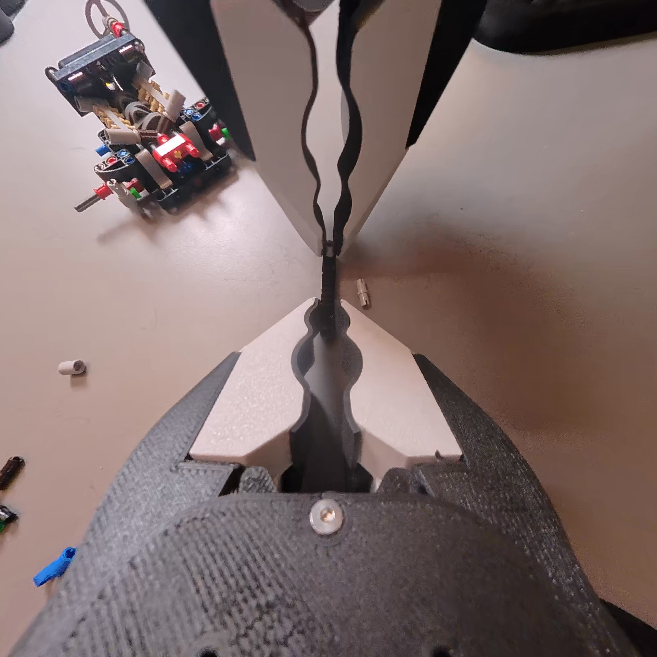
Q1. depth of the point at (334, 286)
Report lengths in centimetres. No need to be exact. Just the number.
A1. 16

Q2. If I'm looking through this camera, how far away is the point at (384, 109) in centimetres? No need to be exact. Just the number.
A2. 10

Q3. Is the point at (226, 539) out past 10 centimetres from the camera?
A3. No.

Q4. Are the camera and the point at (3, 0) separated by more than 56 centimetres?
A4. No.

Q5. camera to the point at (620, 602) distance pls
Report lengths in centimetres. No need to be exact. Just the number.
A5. 11

